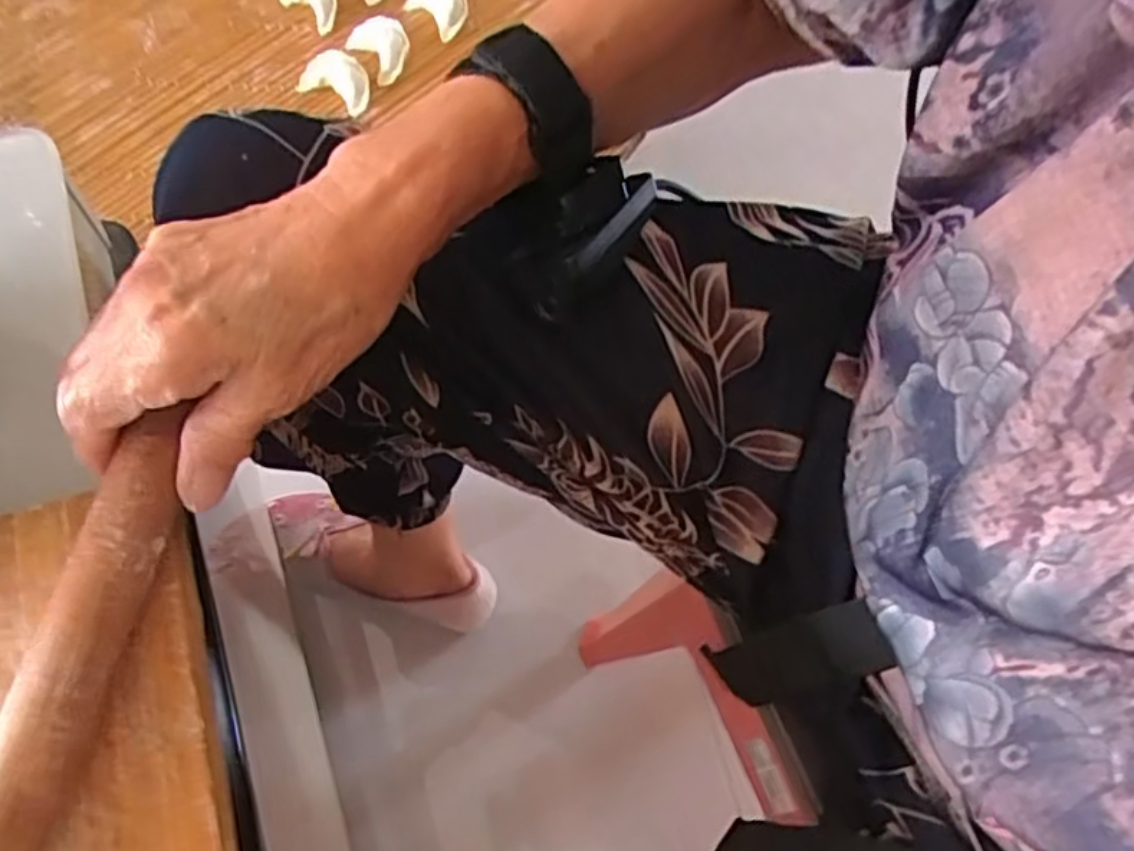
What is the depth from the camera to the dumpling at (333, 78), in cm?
68.1
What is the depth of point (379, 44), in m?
0.682
